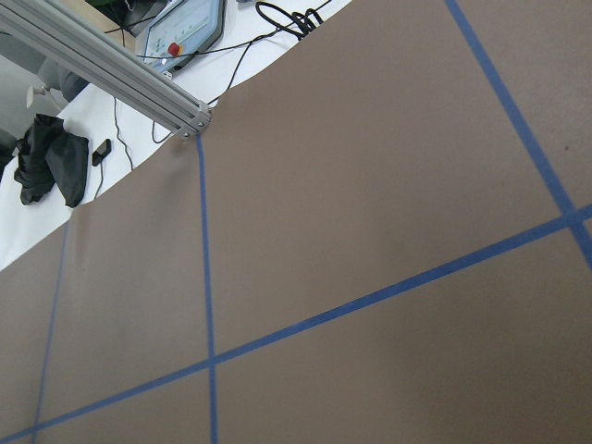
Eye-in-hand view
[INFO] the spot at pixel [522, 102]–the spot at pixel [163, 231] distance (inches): 17.9
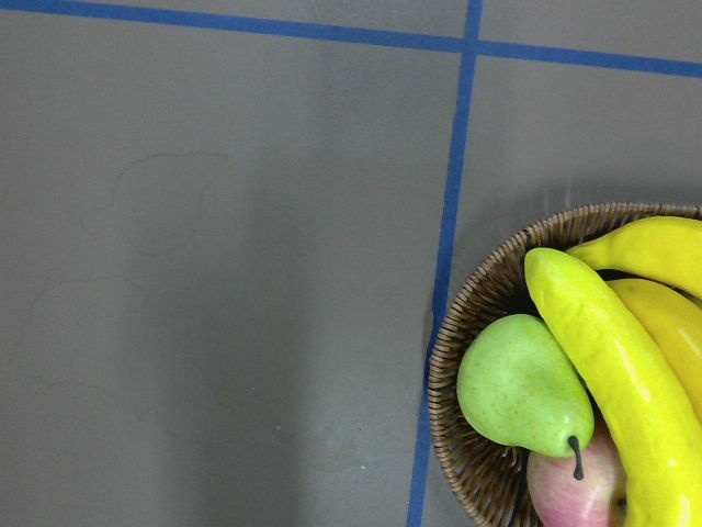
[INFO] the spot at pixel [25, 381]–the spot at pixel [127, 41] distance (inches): 9.6
